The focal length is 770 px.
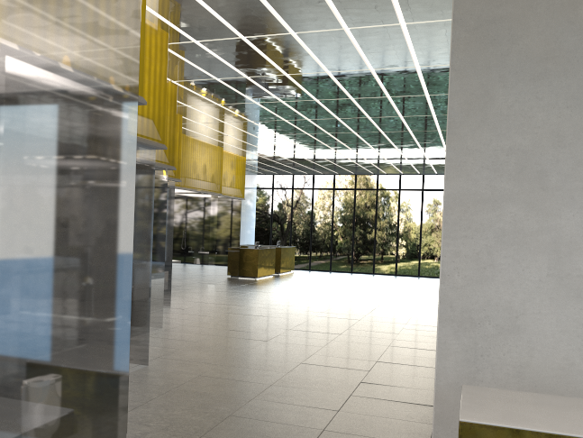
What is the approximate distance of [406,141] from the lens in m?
31.0

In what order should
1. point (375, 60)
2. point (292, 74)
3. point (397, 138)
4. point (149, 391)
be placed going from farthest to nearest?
1. point (397, 138)
2. point (292, 74)
3. point (375, 60)
4. point (149, 391)

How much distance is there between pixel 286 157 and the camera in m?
38.0

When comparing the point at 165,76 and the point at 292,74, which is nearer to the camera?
the point at 165,76

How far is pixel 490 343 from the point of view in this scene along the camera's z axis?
9.28 meters

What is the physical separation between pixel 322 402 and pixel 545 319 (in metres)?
3.75

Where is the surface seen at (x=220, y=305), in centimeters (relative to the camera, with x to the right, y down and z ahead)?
(-222, 276, 2486)

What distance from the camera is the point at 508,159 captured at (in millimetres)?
9287

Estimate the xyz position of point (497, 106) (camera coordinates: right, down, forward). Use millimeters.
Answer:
(2086, -1185, 9313)

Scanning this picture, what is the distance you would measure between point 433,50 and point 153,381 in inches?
319

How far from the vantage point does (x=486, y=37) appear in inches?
368

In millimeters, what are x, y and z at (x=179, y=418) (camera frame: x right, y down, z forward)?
(-1412, 2599, 9985)

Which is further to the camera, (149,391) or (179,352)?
(179,352)

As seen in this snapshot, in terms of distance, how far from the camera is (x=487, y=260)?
930 centimetres

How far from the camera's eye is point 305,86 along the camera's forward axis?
19.2 m

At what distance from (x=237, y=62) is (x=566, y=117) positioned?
27.4 ft

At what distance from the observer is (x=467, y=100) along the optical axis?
9.38m

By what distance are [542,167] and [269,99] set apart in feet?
41.1

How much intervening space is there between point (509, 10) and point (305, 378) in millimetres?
6833

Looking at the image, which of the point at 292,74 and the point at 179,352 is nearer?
the point at 179,352

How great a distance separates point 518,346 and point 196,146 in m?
22.2

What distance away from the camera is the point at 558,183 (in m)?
9.19

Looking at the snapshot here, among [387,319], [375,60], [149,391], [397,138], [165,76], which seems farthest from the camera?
[397,138]
